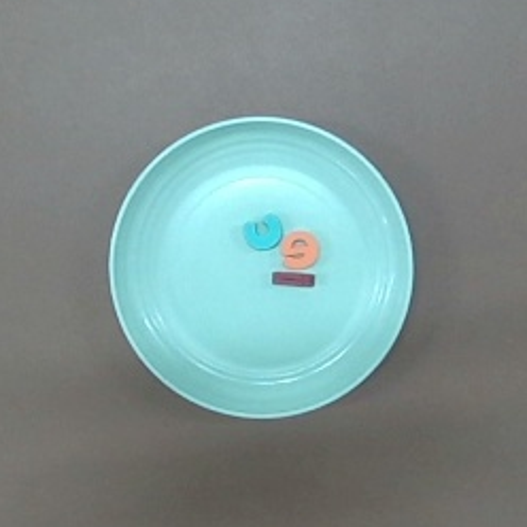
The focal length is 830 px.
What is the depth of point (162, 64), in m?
0.541
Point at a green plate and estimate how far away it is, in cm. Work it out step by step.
Pixel: (251, 347)
Edges: (126, 335), (396, 200)
Apparent size = √((396 - 126)² + (335 - 200)²) = 302 px
True size ≈ 19.7 cm
Distance = focal length · true size / apparent size = 830 · 19.7 / 302 = 54.1 cm
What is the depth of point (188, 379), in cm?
55.3
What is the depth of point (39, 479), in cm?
58.3
